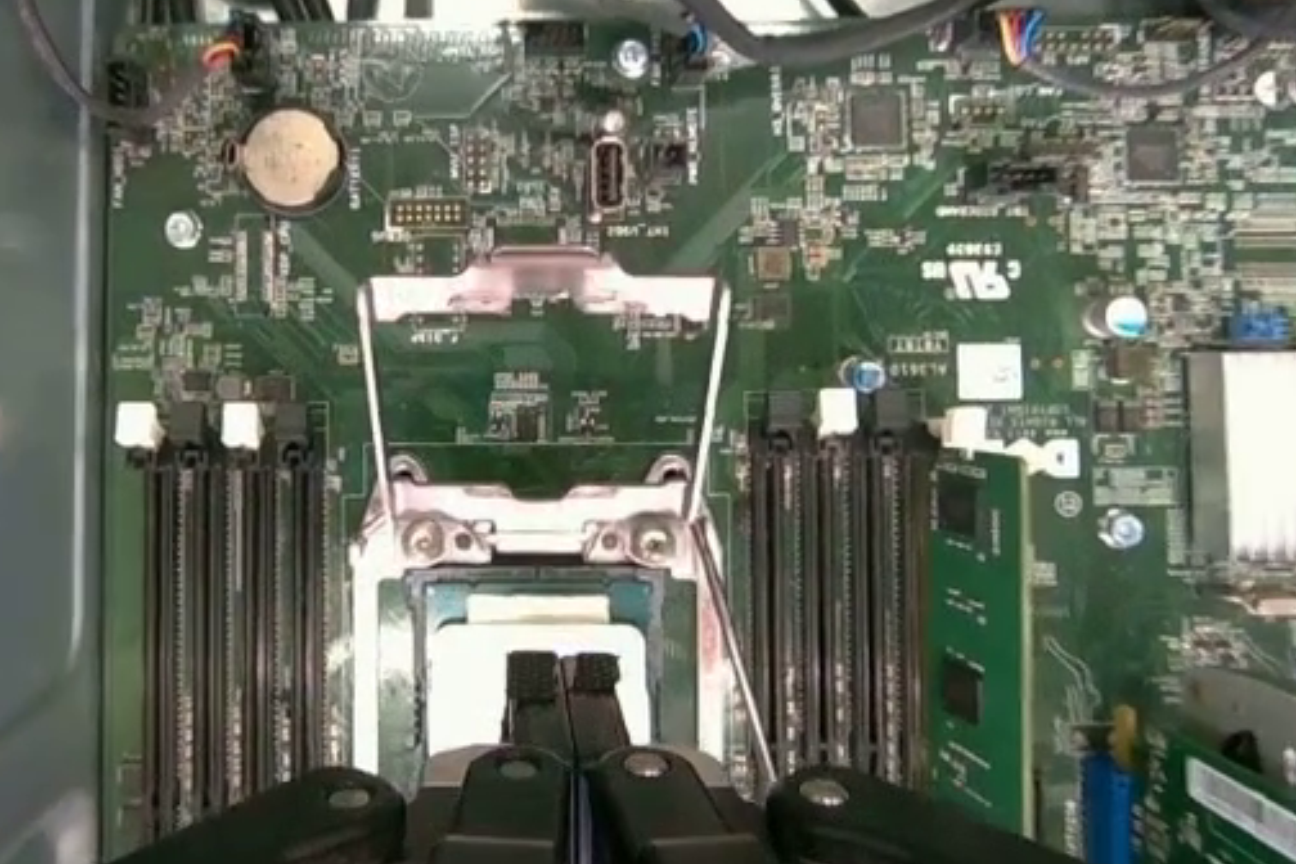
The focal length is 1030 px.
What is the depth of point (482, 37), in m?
0.22
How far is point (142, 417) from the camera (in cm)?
19.5
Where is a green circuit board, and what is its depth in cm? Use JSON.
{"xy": [919, 222], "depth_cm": 21.3}
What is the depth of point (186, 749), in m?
0.21
